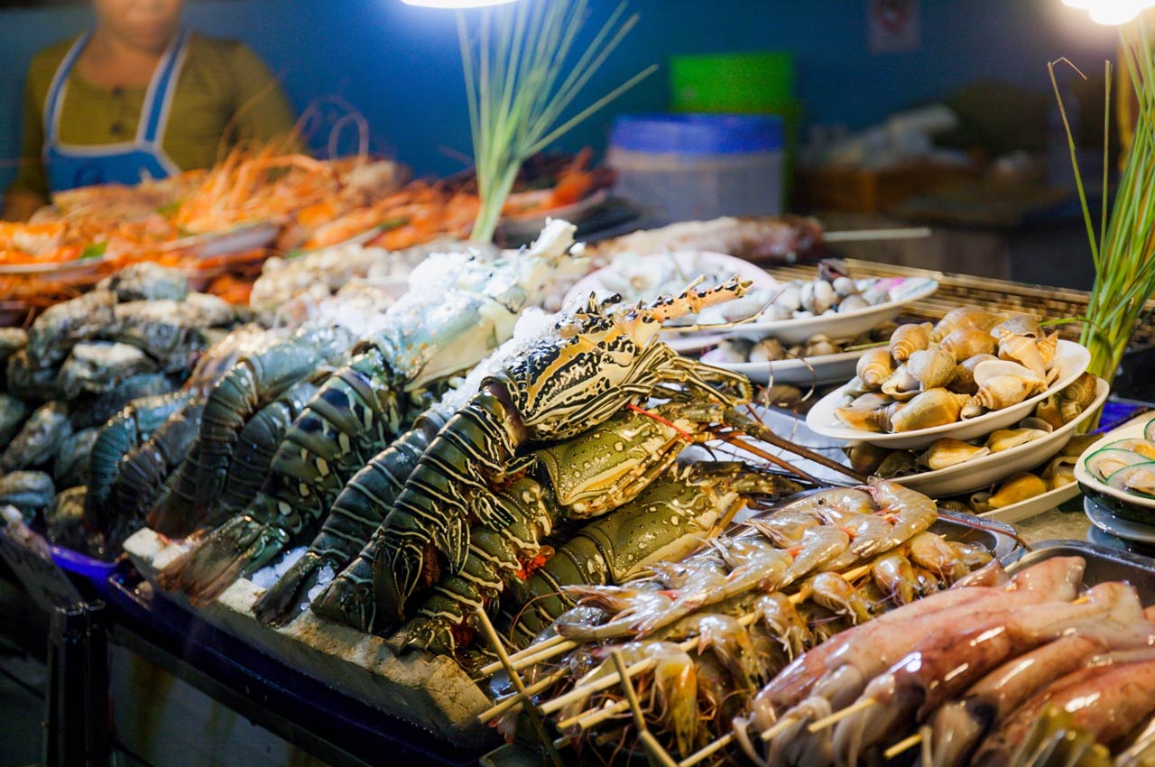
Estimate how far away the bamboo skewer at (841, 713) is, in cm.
130.2
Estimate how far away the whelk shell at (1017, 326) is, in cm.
233.4
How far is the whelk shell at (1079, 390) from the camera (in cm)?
222.7
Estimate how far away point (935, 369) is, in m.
2.191
